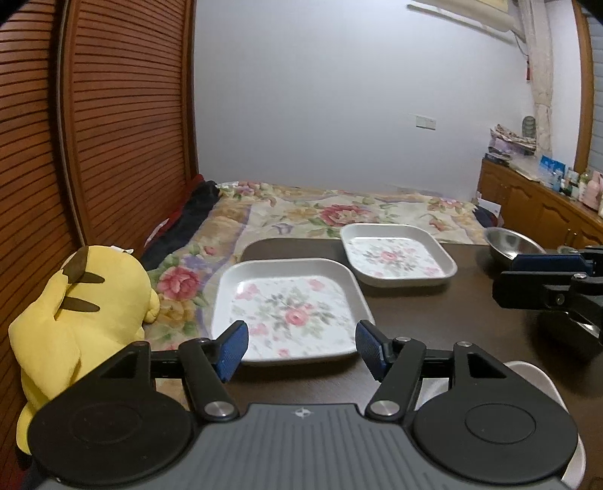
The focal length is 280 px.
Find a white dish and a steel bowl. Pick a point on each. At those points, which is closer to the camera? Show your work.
White dish: at (302, 308), depth ~ 27.8 cm
Steel bowl: at (507, 244), depth ~ 38.8 cm
Depths: 27.8 < 38.8
Closer to the camera: white dish
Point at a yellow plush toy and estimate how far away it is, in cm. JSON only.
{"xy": [93, 308], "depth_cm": 39.3}
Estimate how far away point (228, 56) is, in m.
1.564
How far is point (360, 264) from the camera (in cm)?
35.5
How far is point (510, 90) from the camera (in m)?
1.527
